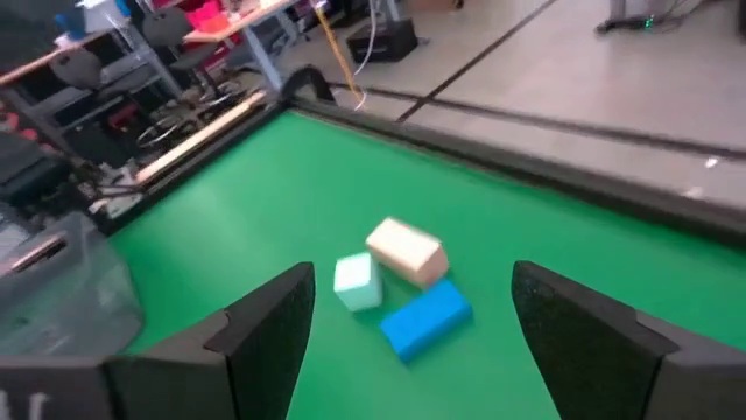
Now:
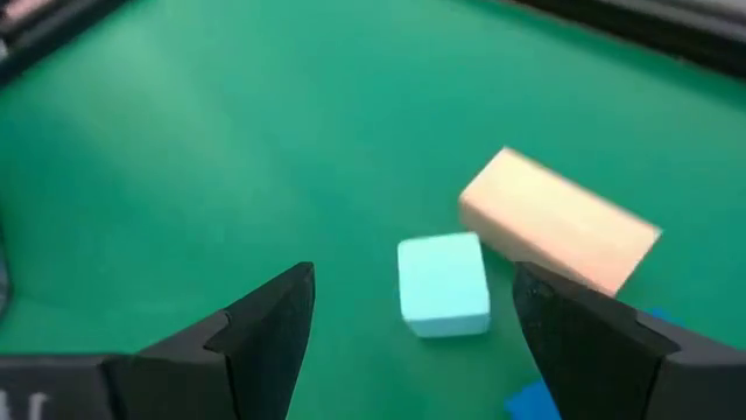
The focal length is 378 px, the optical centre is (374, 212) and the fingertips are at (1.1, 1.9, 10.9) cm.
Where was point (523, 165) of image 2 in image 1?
[394, 223]
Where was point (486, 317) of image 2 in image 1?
[379, 293]
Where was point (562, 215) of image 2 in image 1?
[405, 242]
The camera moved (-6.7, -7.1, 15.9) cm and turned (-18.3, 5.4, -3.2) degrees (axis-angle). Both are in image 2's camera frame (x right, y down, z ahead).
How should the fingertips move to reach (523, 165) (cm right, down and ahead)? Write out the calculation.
Same point in image 1: (394, 223)
Lens distortion: small
Corrected for the turn = (394, 223) rotated by (18.3, -5.4, 3.2) degrees = (361, 99)
Disparity in x = 361 - 523 = -162 px
Pixels from centre = 361 - 374 = -13 px
Depth = (focal length × move right - pixels from centre × move ahead) / disparity = (378 × (-6.7) - (-13) × 15.9) / (-162) = (-2532.6 - (-206.7)) / (-162) = -2325.9 / (-162) = 14.4 cm
Right of the camera = (x - centre x) × depth / focal length = (523 - 374) × 14.4 / 378 = 5.7 cm
Down from the camera = (y - centre y) × depth / focal length = (165 - 212) × 14.4 / 378 = -1.8 cm
From the fingertips = (right, down, depth) - fingertips = (5.7, -1.8, 14.4) - (1.1, 1.9, 10.9) = (4.6, -3.7, 3.5) cm
Between the fingers? no
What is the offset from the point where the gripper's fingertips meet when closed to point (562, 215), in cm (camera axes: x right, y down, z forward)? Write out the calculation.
Same point in image 1: (405, 242)
Lens distortion: small
Corrected for the turn = (405, 242) rotated by (18.3, -5.4, 3.2) degrees = (371, 120)
Disparity in x = 371 - 562 = -191 px
Pixels from centre = 371 - 374 = -3 px
Depth = (focal length × move right - pixels from centre × move ahead) / disparity = (378 × (-6.7) - (-3) × 15.9) / (-191) = (-2532.6 - (-47.7)) / (-191) = -2484.9 / (-191) = 13.0 cm
Right of the camera = (x - centre x) × depth / focal length = (562 - 374) × 13.0 / 378 = 6.5 cm
Down from the camera = (y - centre y) × depth / focal length = (215 - 212) × 13.0 / 378 = 0.1 cm
From the fingertips = (right, down, depth) - fingertips = (6.5, 0.1, 13.0) - (1.1, 1.9, 10.9) = (5.4, -1.8, 2.1) cm
Between the fingers? no
